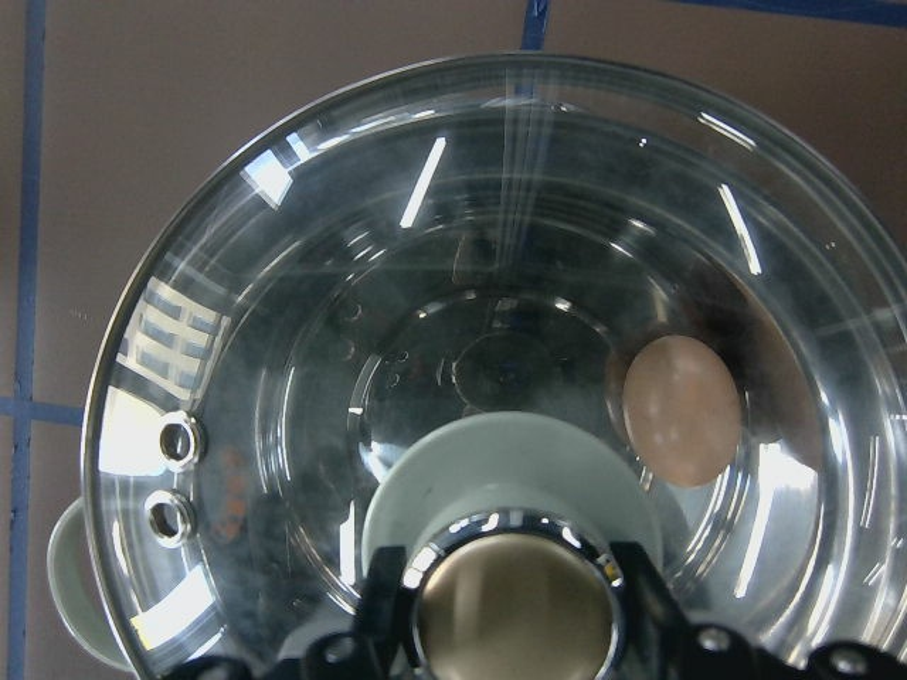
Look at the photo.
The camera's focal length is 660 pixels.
Seen from the camera, the egg seen at (682, 403) lies at a depth of 0.245 m.
The estimated width of the egg seen at (682, 403) is 0.042 m.
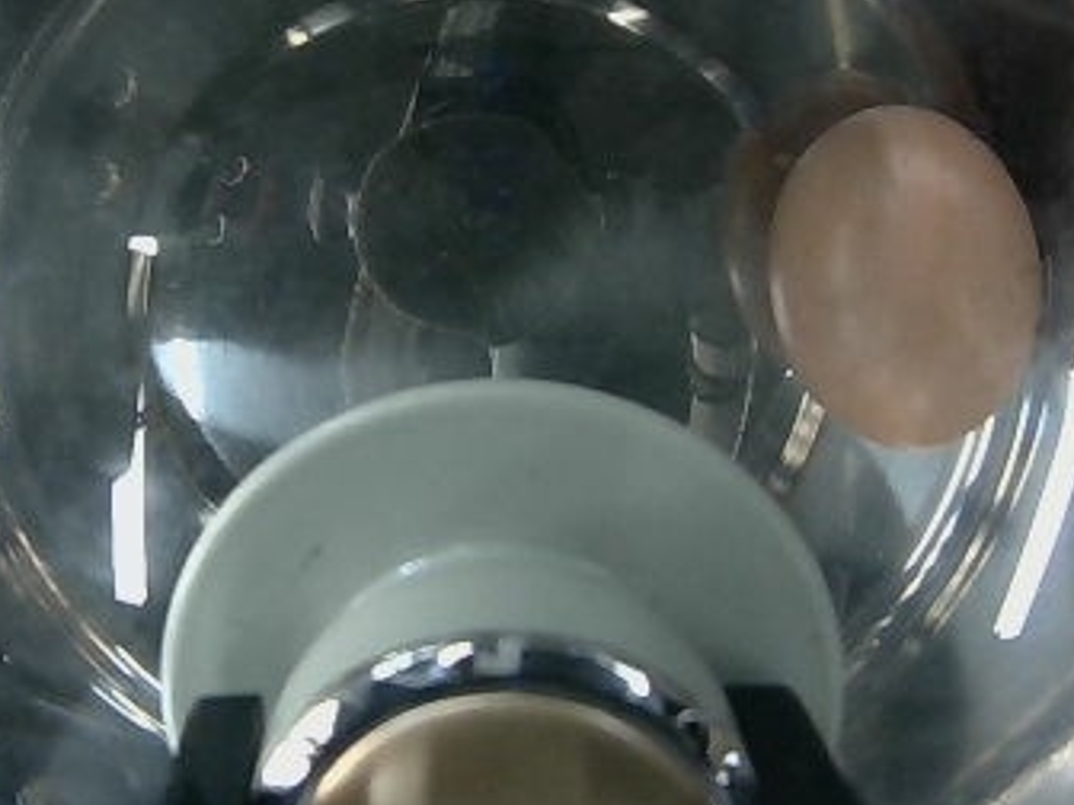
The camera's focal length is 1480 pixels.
Seen from the camera, the egg seen at (906, 279) lies at a depth of 0.235 m.
